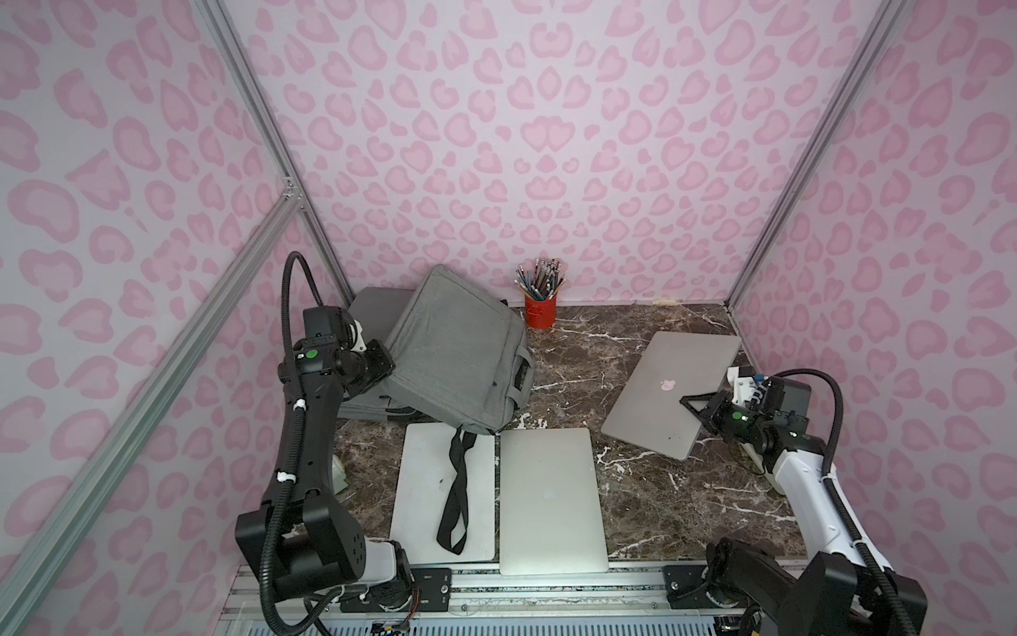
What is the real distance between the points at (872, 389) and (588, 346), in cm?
62.0
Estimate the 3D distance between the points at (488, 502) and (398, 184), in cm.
77.5
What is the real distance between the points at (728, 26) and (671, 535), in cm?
99.6
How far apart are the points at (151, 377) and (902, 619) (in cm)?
95.6
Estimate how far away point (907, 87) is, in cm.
70.4
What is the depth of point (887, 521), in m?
0.75
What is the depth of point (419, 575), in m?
0.76
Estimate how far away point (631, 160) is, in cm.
94.0
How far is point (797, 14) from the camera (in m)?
0.73
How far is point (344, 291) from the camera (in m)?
1.19
